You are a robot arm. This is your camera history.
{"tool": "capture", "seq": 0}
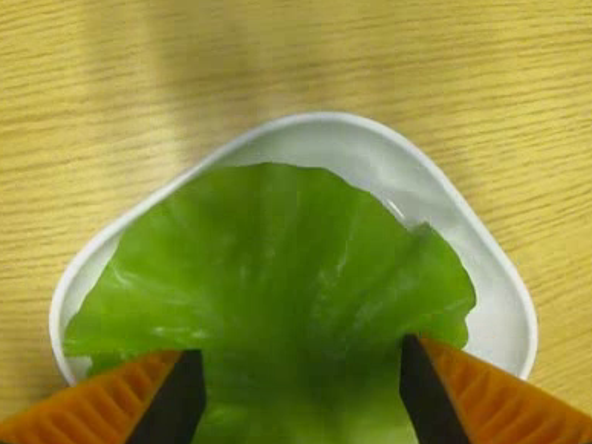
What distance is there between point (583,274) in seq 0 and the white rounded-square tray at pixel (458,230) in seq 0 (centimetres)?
Roughly 5.9 cm.

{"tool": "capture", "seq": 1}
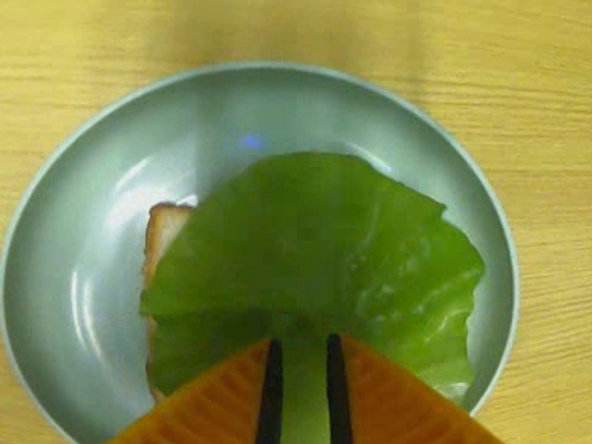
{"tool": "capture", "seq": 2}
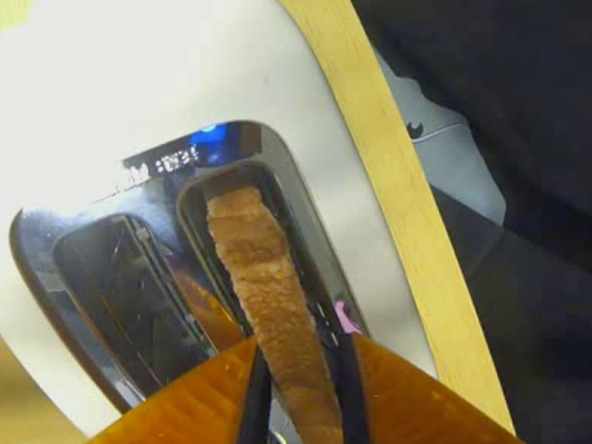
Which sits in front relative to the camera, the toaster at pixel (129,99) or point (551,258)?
The toaster at pixel (129,99).

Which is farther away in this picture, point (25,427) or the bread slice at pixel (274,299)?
Point (25,427).

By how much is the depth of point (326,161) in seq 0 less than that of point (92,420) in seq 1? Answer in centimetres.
3.8 cm.

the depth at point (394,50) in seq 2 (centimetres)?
Roughly 96.6 cm.

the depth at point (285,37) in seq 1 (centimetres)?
Roughly 20.5 cm.

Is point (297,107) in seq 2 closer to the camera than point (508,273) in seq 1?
Yep.

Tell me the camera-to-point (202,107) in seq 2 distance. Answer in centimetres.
Roughly 14.6 cm.

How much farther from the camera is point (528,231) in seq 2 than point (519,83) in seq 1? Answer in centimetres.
72.1 cm.

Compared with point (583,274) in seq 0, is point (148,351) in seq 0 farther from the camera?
Nope.

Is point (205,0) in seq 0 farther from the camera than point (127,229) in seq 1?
Nope.

